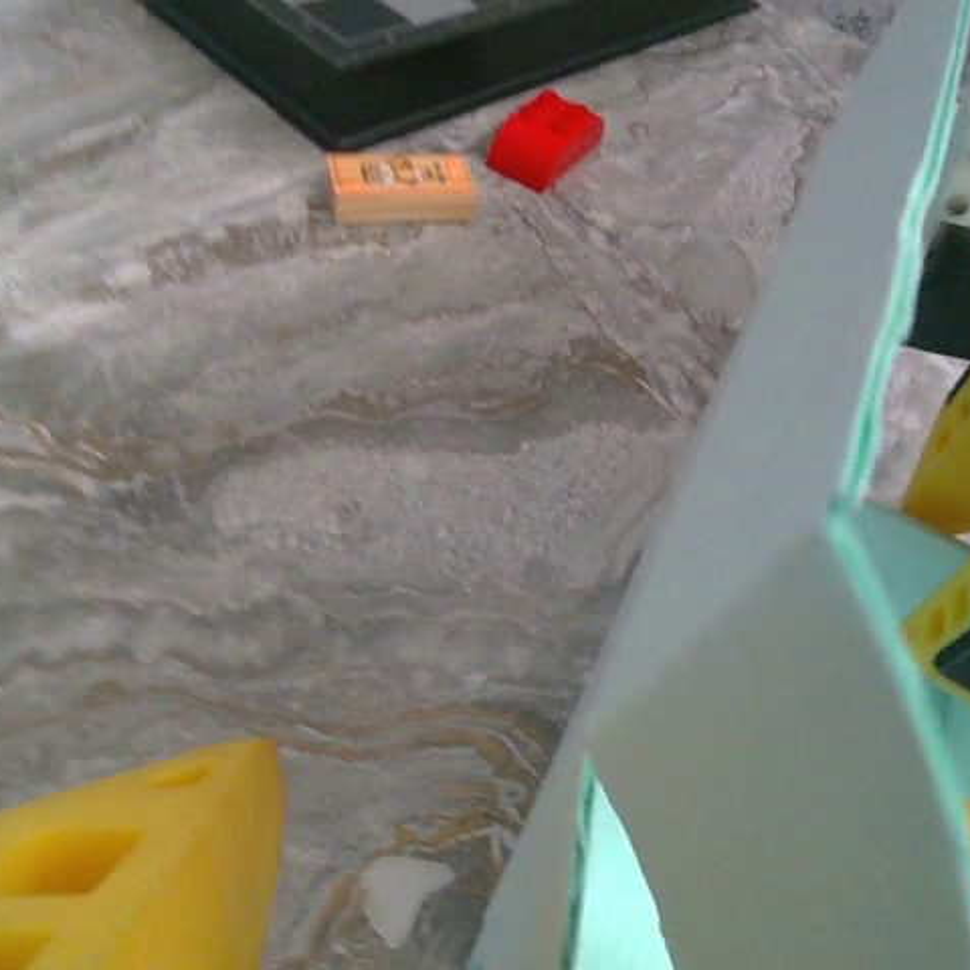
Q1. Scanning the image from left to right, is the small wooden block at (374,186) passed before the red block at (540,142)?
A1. yes

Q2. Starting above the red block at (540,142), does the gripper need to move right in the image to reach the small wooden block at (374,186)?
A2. no

